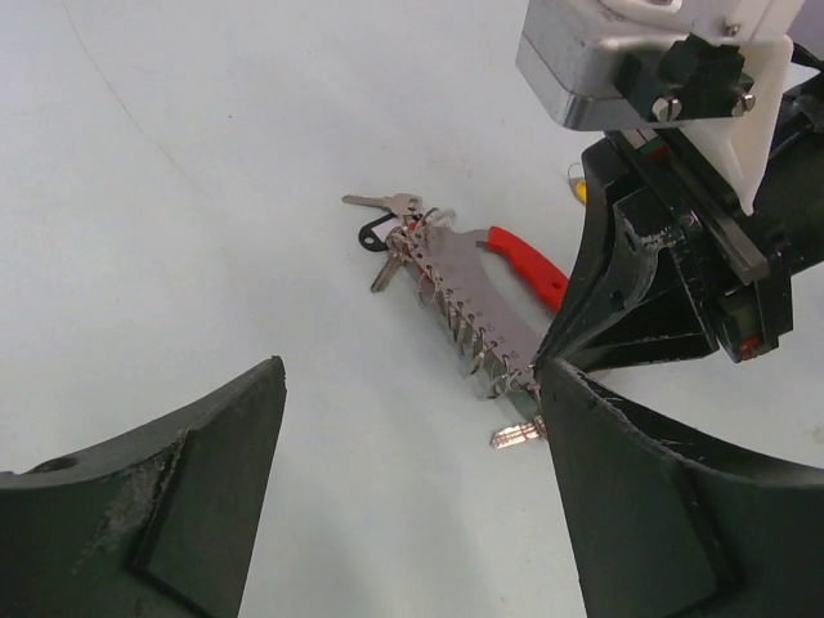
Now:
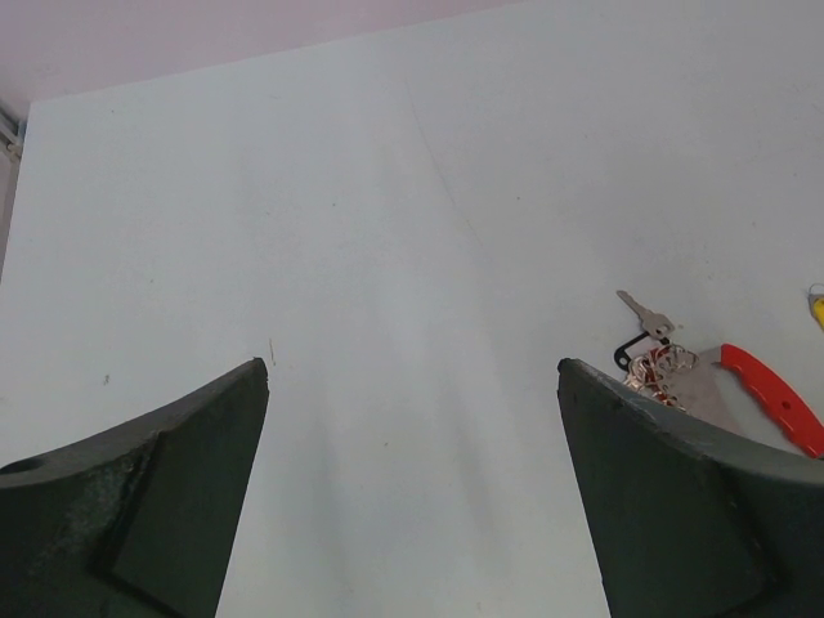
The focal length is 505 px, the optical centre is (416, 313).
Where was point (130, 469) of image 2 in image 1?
on the gripper
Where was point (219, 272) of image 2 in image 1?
out of view
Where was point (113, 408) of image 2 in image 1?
out of view
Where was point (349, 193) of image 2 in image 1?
out of view
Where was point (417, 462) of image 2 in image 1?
hidden
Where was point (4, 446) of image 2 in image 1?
out of view
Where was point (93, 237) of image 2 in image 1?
out of view
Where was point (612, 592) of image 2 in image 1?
on the gripper
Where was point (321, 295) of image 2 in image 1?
out of view
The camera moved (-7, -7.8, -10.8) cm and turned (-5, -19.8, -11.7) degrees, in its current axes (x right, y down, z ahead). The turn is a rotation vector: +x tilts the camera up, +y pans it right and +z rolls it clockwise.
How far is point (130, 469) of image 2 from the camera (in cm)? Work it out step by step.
Match in image 1: it moves with the camera, so can't triangulate
Depth ≈ 7.9 cm
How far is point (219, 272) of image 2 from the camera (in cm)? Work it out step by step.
Match in image 1: out of view, so can't triangulate
Depth ≈ 45.6 cm
